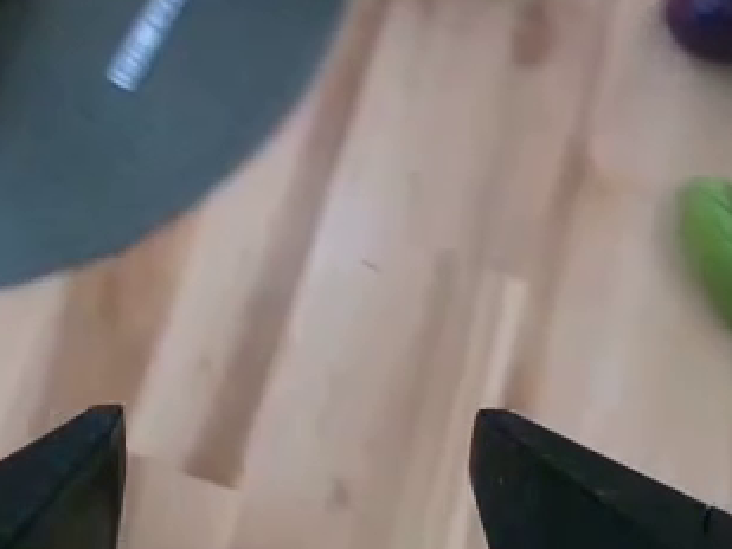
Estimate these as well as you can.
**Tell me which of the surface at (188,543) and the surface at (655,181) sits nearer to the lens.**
the surface at (188,543)

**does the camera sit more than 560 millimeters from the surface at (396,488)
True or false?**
false

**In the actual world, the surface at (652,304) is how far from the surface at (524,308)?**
about 53 millimeters

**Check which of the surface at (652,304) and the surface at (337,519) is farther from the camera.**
the surface at (652,304)

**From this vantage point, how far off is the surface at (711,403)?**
about 322 millimeters

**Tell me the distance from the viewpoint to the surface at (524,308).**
about 314 millimeters

